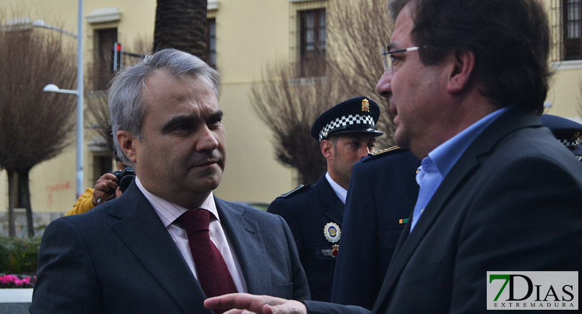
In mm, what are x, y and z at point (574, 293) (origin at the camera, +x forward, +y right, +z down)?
(1327, 619, 298)

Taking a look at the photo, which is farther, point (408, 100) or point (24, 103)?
point (24, 103)

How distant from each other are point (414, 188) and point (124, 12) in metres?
19.3

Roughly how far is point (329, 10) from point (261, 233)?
1282 centimetres

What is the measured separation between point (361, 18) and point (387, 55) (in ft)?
38.0

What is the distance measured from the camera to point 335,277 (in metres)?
2.93

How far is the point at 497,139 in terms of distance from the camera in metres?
1.56

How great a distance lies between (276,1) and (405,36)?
17.2 metres

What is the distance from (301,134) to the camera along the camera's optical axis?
16.0 m

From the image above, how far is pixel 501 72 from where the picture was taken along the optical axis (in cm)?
162

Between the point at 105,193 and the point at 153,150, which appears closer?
the point at 153,150

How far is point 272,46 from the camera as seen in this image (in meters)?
18.5

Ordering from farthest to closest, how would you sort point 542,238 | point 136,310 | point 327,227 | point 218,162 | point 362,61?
1. point 362,61
2. point 327,227
3. point 218,162
4. point 136,310
5. point 542,238

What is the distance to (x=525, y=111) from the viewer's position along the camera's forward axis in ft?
5.41

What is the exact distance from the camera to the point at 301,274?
2.65 meters

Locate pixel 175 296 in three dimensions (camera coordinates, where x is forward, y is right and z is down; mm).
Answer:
(2088, -395, 481)

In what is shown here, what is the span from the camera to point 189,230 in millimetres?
2297

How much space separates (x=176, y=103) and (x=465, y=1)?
1.17 meters

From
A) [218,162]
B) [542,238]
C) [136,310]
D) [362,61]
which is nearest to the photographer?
[542,238]

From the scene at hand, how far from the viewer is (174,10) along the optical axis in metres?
6.82

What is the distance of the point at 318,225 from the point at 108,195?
162 cm

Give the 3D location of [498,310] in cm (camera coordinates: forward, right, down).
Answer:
(133, 46, 34)

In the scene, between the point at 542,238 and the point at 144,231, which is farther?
the point at 144,231
